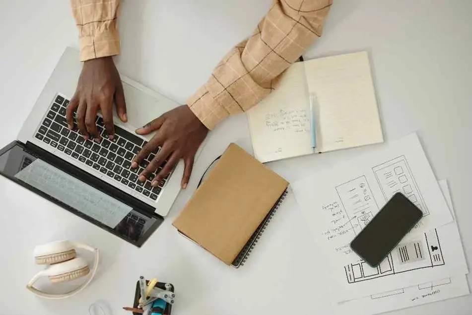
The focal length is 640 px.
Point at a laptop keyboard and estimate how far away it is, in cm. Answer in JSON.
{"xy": [100, 150], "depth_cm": 133.6}
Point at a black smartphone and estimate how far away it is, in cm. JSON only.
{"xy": [386, 229], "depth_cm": 136.7}
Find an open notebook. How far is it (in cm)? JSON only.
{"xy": [329, 107], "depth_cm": 137.5}
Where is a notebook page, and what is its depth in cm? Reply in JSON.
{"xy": [344, 101], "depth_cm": 137.4}
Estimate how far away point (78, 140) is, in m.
1.337
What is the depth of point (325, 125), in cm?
137.3
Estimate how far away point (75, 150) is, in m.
1.333
